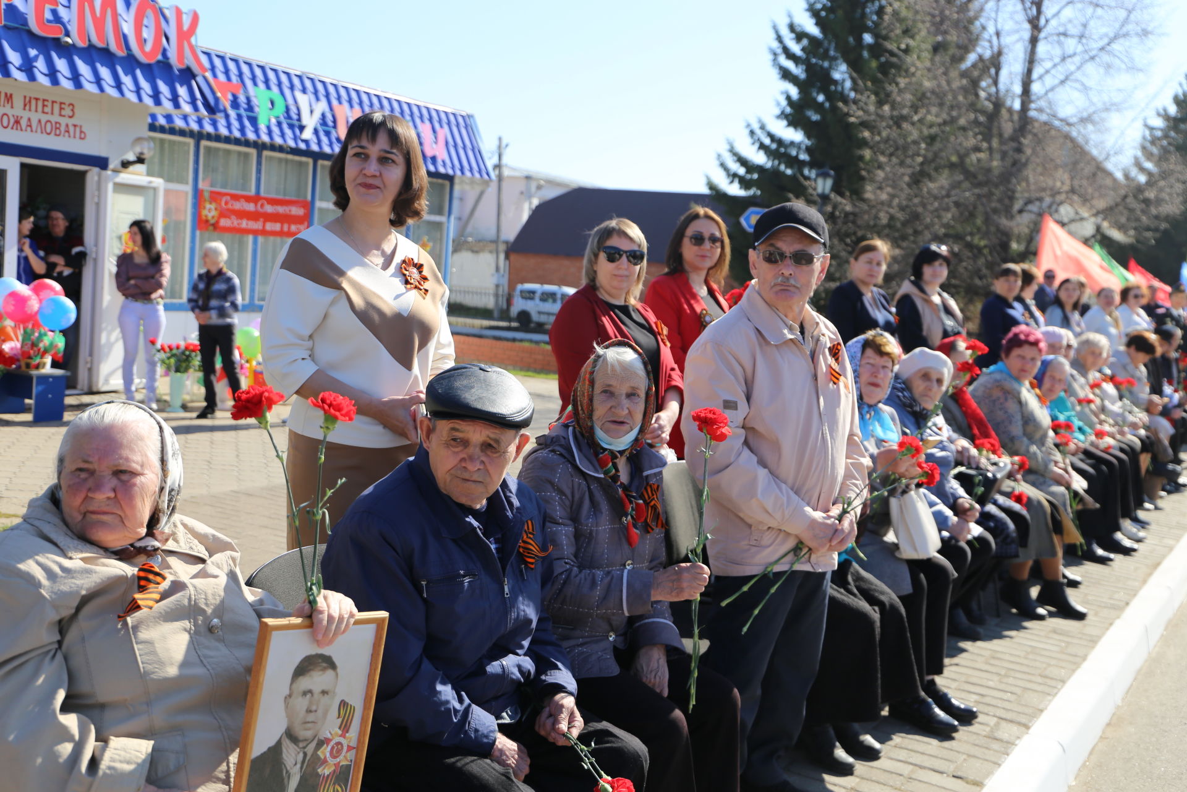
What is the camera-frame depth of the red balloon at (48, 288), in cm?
1046.9
